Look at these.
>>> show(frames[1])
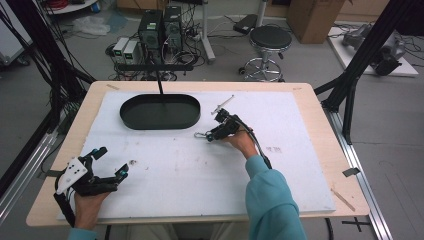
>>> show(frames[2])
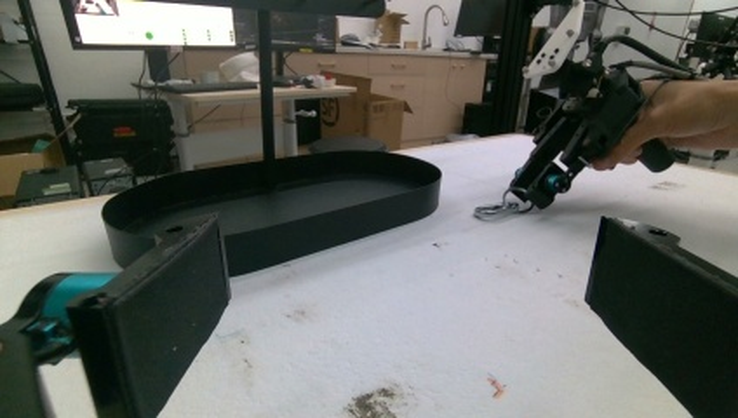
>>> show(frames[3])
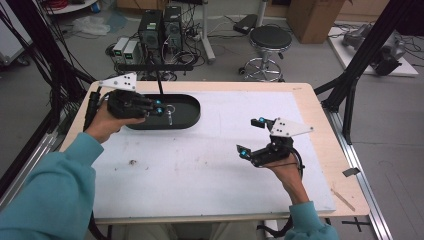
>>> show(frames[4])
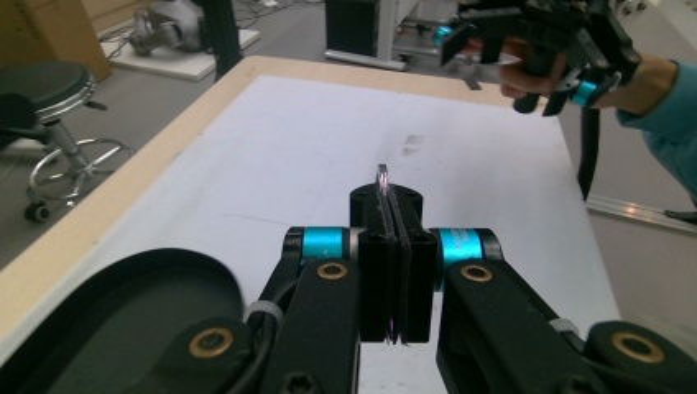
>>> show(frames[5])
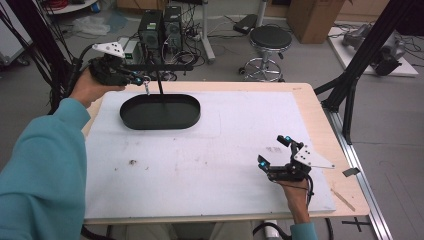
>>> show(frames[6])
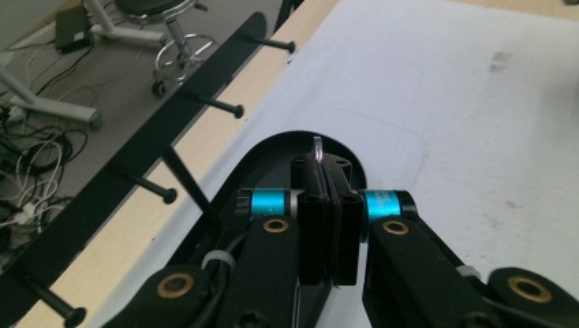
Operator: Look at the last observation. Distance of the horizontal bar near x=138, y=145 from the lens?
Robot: 0.174 metres.
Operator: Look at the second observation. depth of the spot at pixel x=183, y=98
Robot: 1.335 metres.
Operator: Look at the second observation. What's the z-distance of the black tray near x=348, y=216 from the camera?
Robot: 0.287 metres.
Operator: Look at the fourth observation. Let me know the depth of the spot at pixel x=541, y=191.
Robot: 0.432 metres.
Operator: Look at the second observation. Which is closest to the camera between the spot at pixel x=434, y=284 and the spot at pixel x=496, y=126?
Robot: The spot at pixel x=434, y=284.
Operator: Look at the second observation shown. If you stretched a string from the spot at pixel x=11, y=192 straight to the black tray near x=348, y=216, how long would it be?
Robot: 2.215 metres.
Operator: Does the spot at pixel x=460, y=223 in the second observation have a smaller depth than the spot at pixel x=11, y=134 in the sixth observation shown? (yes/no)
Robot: Yes.
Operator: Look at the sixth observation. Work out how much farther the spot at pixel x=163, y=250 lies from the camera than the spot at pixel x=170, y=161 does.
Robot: 0.124 metres.
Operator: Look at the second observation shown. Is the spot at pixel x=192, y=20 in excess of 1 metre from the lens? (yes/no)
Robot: Yes.
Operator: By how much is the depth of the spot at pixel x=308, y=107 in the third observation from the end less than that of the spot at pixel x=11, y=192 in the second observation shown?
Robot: 1.193 metres.
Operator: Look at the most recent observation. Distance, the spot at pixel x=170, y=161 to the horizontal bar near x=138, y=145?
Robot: 0.043 metres.
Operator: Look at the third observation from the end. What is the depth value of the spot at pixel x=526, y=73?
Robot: 0.330 metres.
